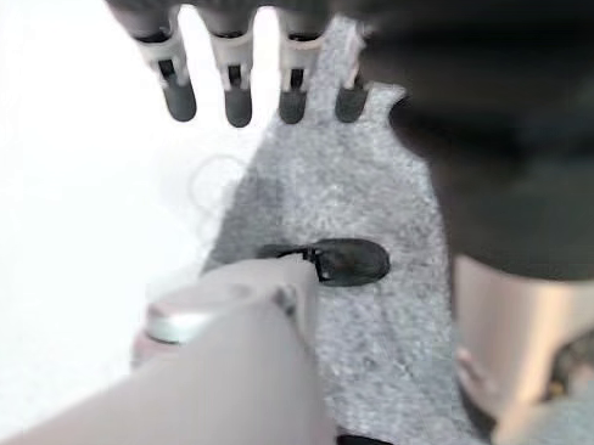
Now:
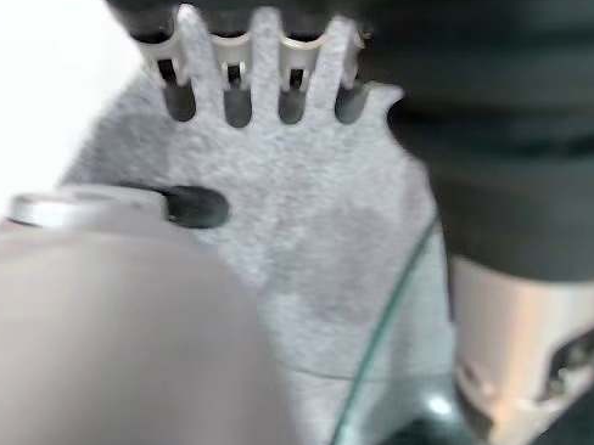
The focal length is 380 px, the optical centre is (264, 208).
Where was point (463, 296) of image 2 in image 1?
on the gripper
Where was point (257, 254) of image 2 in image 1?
[429, 307]
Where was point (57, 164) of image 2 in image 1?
[208, 237]
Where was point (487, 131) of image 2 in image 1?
on the gripper
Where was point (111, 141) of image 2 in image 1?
[250, 207]
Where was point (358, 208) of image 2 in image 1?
hidden
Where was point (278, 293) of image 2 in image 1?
hidden
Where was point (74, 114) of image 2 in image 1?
[217, 186]
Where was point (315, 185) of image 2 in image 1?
hidden
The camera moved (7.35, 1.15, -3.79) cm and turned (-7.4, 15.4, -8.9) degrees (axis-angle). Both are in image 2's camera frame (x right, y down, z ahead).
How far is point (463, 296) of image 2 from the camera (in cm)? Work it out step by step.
Match in image 1: it moves with the camera, so can't triangulate
Estimated depth ≈ 6.6 cm
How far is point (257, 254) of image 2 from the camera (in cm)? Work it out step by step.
Match in image 1: (429, 307)
Lens distortion: small
Corrected for the turn = (429, 307) rotated by (7.4, -15.4, 8.9) degrees = (304, 265)
Parallax in x = 304 − 257 = 47 px
Pixels from centre = 304 − 264 = 40 px
Depth = (focal length × move right − pixels from centre × move ahead) / parallax = (380 × 7.35 − 40 × (-3.79)) / 47 = (2793 − (-151.6)) / 47 = 2944.6 / 47 = 62.7 cm
